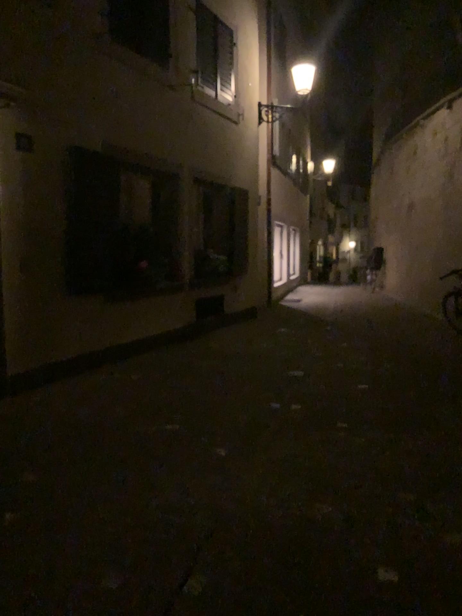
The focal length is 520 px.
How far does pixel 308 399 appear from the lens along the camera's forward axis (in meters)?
4.97

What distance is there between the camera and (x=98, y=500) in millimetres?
2992

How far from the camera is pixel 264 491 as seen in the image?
3.17m

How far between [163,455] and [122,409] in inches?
37.0

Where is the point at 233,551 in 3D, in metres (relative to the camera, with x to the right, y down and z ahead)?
(0.02, 1.24, 2.58)

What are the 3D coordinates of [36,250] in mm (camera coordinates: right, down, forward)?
(-1851, -487, 4949)

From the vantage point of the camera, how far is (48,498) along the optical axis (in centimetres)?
299

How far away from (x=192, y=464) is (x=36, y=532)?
113 centimetres

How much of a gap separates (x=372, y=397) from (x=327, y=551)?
8.41ft

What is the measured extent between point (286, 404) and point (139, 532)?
236cm

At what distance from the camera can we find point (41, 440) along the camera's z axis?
375 cm

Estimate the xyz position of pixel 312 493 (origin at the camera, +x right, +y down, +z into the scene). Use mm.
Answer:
(498, 1156, 3121)

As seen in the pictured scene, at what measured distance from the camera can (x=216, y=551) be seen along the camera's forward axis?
8.46 feet

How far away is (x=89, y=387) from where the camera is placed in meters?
4.93

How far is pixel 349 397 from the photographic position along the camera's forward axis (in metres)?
4.97

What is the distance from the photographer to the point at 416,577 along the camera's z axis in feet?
7.58

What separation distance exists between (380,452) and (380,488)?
0.55 m
